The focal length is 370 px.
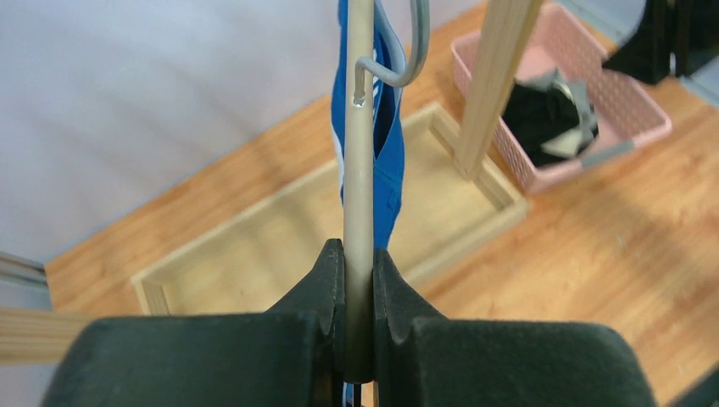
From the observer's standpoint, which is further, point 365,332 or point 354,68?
point 354,68

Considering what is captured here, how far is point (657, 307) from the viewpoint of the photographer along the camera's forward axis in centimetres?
48.6

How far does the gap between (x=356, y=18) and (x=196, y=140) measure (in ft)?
1.907

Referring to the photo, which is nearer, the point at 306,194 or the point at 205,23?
the point at 205,23

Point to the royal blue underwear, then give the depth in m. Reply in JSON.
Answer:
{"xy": [391, 170], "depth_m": 0.176}

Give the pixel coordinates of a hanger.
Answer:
(359,153)

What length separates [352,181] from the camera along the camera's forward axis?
12.5 cm

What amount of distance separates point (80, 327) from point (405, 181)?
464 millimetres

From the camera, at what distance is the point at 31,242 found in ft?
2.003

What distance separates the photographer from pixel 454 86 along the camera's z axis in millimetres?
687

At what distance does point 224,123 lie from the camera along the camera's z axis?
25.34 inches

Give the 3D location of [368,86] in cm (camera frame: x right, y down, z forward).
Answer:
(0.1, -4.4, 13.3)

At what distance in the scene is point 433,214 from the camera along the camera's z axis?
22.93 inches

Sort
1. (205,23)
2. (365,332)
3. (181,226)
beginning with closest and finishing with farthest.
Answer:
(365,332) < (205,23) < (181,226)

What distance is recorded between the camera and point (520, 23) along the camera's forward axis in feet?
1.002

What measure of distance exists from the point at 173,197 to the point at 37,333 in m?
0.380

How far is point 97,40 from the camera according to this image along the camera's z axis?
44.5 centimetres

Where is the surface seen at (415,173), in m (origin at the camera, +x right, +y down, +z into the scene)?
(0.083, -0.057, 0.618)

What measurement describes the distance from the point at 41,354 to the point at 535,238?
595mm
